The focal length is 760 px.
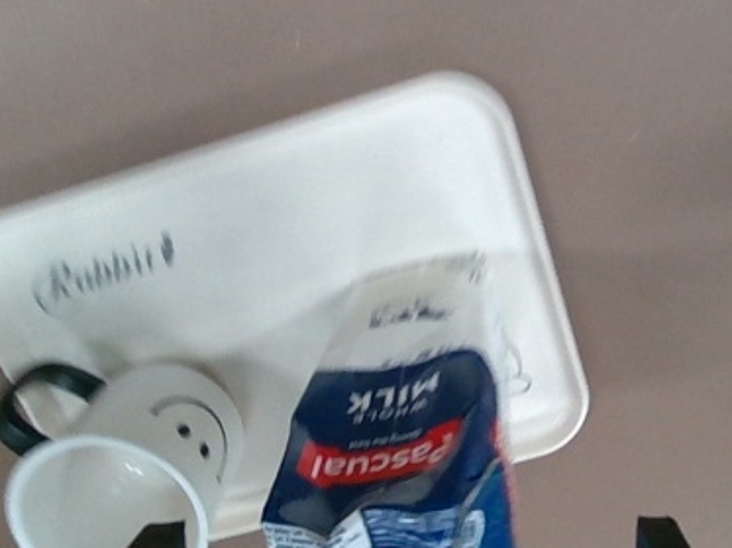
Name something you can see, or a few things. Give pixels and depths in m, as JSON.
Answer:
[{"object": "carton", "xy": [399, 486], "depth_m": 0.218}, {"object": "tray", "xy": [260, 234], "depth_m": 0.406}, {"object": "cup", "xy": [122, 478], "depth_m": 0.416}]

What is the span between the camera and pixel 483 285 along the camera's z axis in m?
0.399

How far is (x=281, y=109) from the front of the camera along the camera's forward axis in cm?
38.7

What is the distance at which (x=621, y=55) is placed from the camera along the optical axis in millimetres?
357

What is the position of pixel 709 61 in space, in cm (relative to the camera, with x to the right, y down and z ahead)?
(16.9, -10.4, 35.3)

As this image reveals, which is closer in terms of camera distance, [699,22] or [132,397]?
[699,22]

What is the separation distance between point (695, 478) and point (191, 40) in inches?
14.71

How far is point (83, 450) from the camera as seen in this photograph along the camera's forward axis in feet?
1.313

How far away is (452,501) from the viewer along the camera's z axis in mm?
207

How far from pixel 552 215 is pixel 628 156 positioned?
4.9 cm

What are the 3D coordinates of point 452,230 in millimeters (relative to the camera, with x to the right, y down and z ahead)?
(45, -22, 392)

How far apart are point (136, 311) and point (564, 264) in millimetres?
233

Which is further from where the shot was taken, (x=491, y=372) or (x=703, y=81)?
(x=703, y=81)

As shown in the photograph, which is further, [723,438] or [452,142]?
[723,438]

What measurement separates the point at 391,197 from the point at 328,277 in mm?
56

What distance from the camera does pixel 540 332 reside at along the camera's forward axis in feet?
1.337

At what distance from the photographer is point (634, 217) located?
0.386m

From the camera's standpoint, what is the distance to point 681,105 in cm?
36.2
